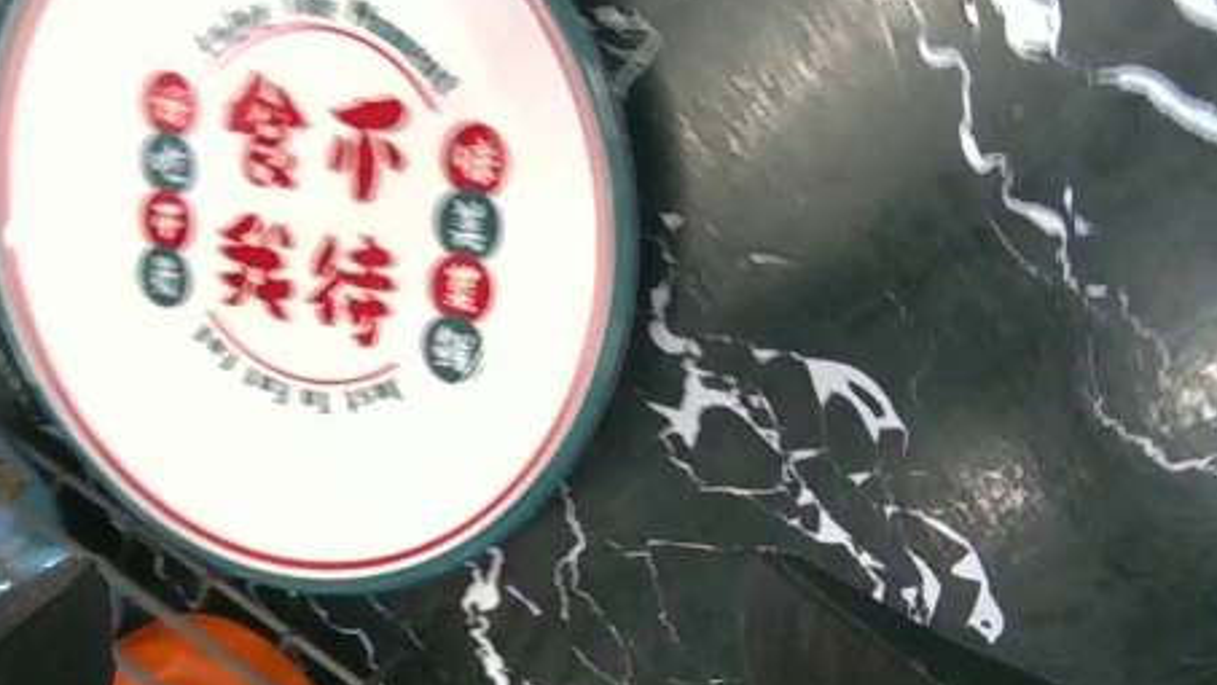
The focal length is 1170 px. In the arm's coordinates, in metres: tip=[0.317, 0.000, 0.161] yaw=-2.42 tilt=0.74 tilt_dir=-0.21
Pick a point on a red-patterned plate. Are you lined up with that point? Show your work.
Red-patterned plate: at (312, 202)
Where the gripper would land, going straight down: (717, 329)
Offset right in the picture ≈ -0.109 m
Offset up in the picture ≈ 0.026 m
Picture right, in the arm's axes = (cos(yaw), sin(yaw)) = (cos(-2.42), sin(-2.42)) = (-0.751, -0.661)
Picture up, in the arm's axes = (-sin(yaw), cos(yaw)) = (0.661, -0.751)
Move = offset right × picture right + offset up × picture up = -0.109 × (-0.751, -0.661) + 0.026 × (0.661, -0.751) = (0.099, 0.053) m
Goal = tip + move = (0.317, 0.000) + (0.099, 0.053) = (0.416, 0.053) m
Length of the move = √(0.099² + 0.053²) = 0.112 m
Lined up (within 0.02 m)? 0.112 ≥ 0.02, so no
